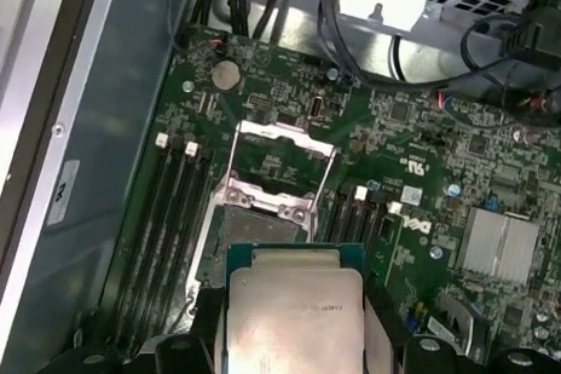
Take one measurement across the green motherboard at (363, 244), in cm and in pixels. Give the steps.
True size ≈ 29.8 cm
Edges: (136, 179), (556, 300)
Size in pixels = √((556 - 136)² + (300 - 179)²) = 437 px
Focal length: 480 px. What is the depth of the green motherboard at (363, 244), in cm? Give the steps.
Depth = focal length · true size / size in pixels = 480 · 29.8 / 437 = 32.7 cm
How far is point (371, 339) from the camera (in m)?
0.14
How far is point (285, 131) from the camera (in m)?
0.33
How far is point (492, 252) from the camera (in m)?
0.32
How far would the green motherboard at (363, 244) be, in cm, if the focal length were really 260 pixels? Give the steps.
Depth = focal length · true size / size in pixels = 260 · 29.8 / 437 = 17.7 cm
